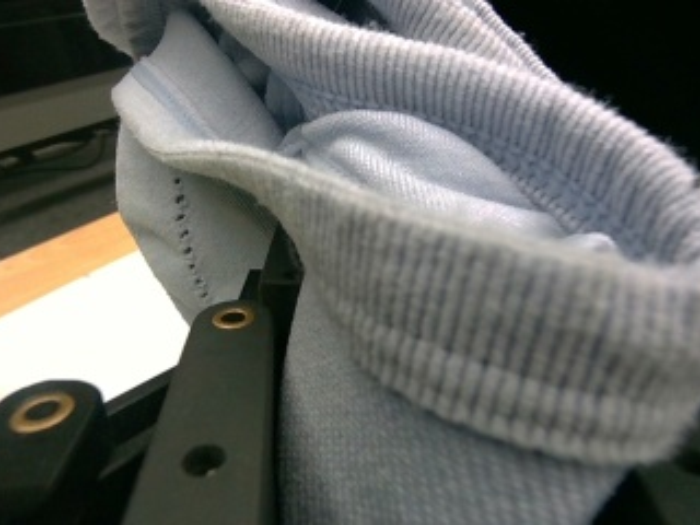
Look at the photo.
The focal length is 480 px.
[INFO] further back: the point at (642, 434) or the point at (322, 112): the point at (322, 112)
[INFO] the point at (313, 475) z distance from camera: 7 cm
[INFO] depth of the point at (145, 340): 32 cm
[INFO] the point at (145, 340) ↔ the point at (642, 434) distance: 31 cm
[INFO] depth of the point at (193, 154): 8 cm
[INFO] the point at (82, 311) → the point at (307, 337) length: 32 cm
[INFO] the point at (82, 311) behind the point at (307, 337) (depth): 26 cm
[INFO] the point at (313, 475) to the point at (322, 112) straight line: 6 cm
